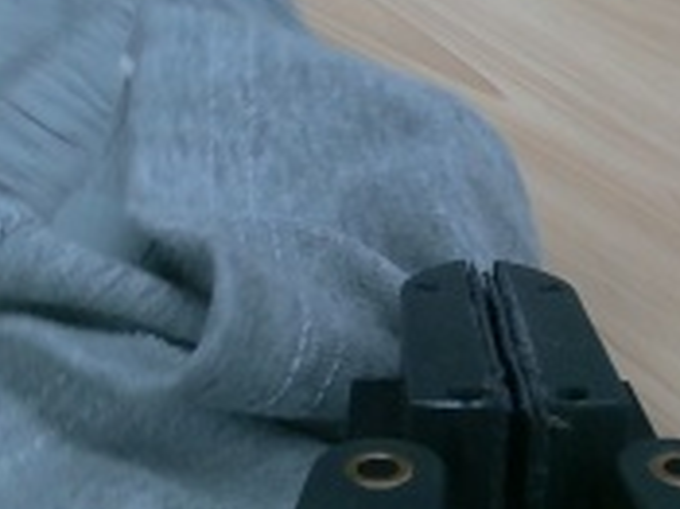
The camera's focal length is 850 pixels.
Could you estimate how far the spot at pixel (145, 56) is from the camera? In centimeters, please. Roughly 21.7 centimeters
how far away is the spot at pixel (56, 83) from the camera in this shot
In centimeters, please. Roughly 23.8 centimeters
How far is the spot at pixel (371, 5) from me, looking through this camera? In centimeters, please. Roughly 28.7 centimeters
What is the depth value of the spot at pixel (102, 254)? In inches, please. Roughly 7.2 inches
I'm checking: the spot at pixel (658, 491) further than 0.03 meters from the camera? Yes
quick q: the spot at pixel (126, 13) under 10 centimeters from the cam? No
